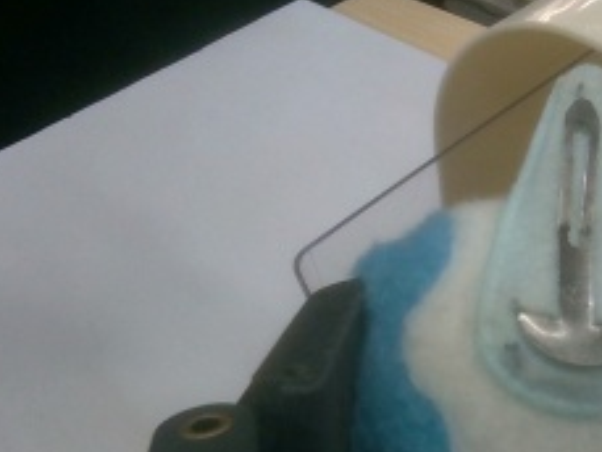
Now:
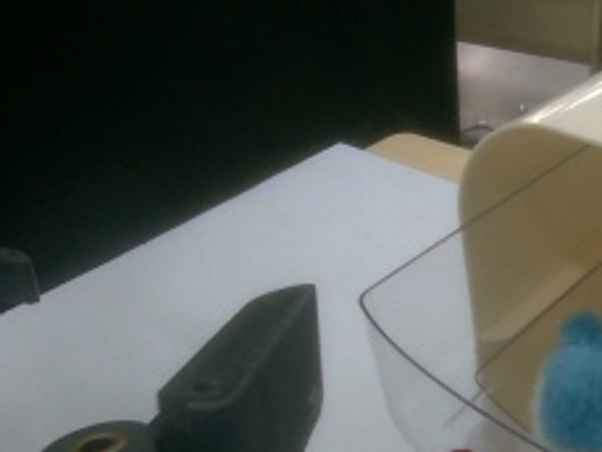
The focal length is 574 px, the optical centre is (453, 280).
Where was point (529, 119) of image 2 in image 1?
[536, 16]
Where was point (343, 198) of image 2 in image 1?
[306, 69]
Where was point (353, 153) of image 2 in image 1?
[318, 12]
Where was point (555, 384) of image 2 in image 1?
hidden
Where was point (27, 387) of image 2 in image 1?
out of view
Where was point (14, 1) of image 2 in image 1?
out of view
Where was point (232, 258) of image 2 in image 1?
[177, 139]
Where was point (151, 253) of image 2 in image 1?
[82, 128]
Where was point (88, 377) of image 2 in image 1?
[13, 276]
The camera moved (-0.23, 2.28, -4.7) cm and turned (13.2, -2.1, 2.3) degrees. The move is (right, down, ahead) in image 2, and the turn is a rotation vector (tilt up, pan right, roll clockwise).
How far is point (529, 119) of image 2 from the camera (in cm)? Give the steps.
Same point in image 1: (536, 16)
Lens distortion: small
Without the rotation = (536, 16) rotated by (-13.2, 2.1, -2.3) degrees = (543, 159)
Parallax in y = 159 − 119 = 40 px
Pixels from centre = 159 − 280 = -121 px
Depth = (focal length × move down − pixels from centre × move ahead) / parallax = (574 × 2.28 − (-121) × (-4.7)) / 40 = (1308.72 − 568.7) / 40 = 740.02 / 40 = 18.5 cm
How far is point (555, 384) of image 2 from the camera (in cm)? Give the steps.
Same point in image 1: hidden, so can't triangulate
Depth by eye ≈ 16.7 cm
